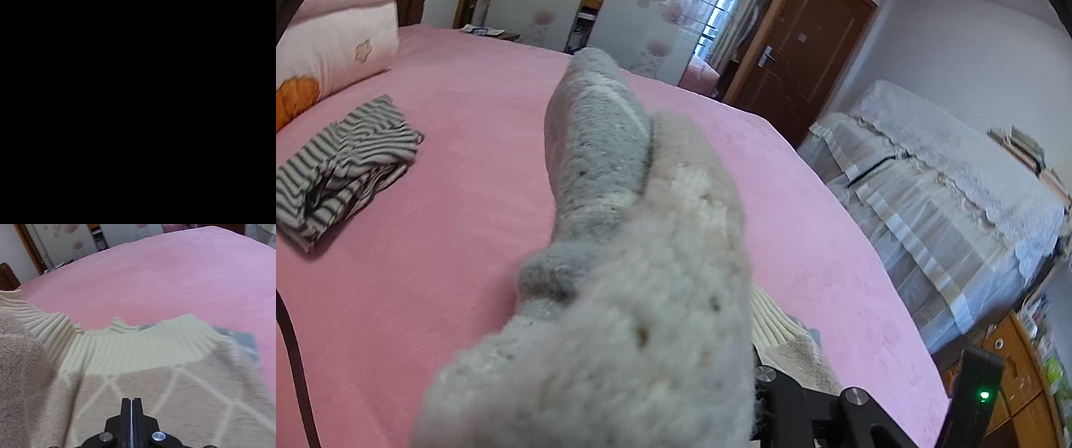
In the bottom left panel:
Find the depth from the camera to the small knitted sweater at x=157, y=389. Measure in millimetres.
174mm
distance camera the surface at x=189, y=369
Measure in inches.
7.2in
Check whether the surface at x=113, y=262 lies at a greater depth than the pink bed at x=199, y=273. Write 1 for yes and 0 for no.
1
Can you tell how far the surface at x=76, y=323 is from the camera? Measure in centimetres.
38.5cm
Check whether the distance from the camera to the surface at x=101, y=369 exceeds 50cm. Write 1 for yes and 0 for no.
0
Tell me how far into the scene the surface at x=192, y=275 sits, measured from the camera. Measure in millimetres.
406mm
